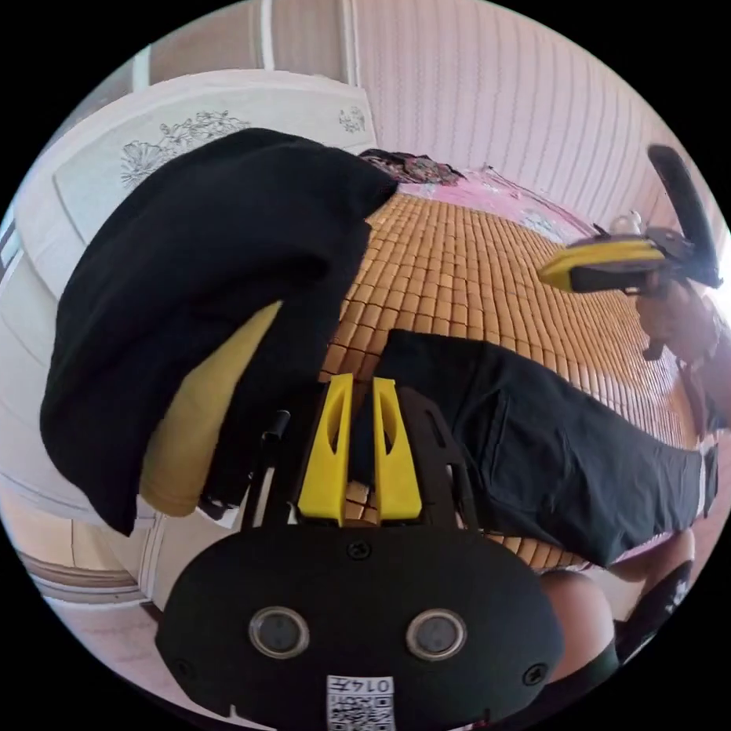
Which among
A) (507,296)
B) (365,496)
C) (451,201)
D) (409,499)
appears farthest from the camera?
(451,201)

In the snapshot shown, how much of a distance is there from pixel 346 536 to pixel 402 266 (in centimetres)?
36.3

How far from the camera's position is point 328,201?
0.247 ft

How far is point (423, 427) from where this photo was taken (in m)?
0.087

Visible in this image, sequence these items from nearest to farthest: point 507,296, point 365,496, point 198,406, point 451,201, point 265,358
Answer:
point 198,406 → point 265,358 → point 365,496 → point 507,296 → point 451,201

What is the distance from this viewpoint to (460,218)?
0.470 m

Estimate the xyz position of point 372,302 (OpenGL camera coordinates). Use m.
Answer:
(0.009, 0.085, -0.291)

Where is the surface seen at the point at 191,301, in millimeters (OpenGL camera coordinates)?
(-59, 22, -60)

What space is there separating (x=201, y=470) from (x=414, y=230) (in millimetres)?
505

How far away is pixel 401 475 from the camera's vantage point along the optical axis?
0.224 ft

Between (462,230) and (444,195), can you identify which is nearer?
(462,230)

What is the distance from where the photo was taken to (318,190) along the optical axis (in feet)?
0.233

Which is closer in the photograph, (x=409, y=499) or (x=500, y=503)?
(x=409, y=499)

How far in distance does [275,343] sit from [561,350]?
36.1 cm

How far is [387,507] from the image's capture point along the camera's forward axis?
0.192ft

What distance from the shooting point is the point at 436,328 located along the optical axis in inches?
10.37

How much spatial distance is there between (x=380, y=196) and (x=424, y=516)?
0.144 m

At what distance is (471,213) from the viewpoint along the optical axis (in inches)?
19.88

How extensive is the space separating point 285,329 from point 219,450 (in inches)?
3.60

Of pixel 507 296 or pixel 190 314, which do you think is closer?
pixel 190 314

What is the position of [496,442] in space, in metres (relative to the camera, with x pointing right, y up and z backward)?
(0.125, -0.072, -0.179)

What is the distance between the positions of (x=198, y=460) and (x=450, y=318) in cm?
29.3

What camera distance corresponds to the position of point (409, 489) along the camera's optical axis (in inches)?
2.50
